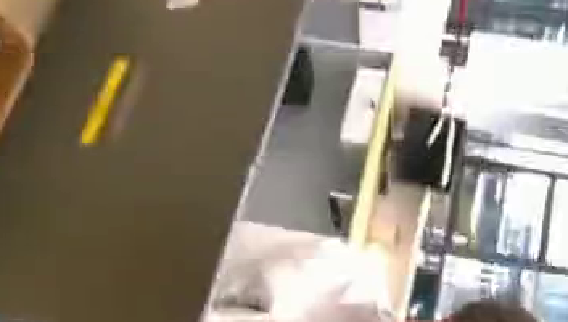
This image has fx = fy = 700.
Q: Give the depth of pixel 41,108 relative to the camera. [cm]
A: The depth is 55.3 cm.
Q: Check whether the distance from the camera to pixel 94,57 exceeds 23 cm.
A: Yes.
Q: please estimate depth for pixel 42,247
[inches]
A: 18.7 in, roughly.
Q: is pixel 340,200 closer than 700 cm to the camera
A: Yes.
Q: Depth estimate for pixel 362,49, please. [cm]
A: Around 311.5 cm.
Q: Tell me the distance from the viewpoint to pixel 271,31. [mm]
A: Approximately 472 mm.
